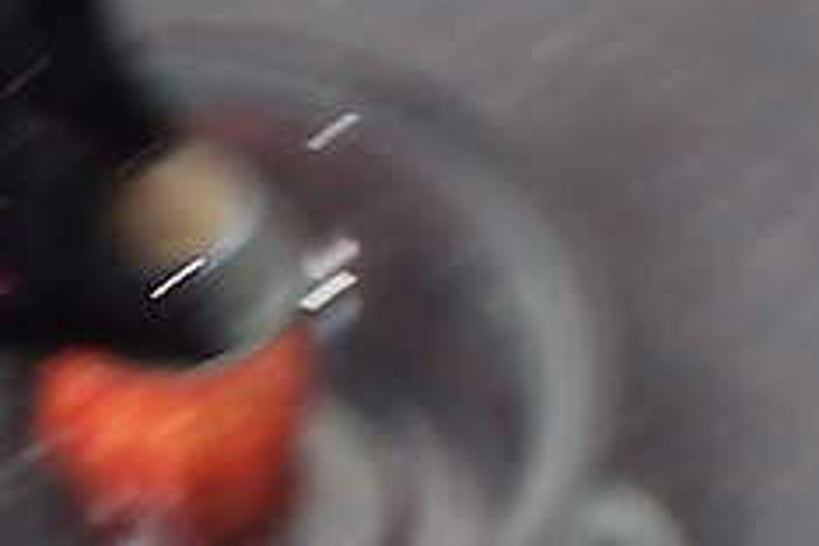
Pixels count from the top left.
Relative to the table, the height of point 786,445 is 0 in.
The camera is 20 in above the table.
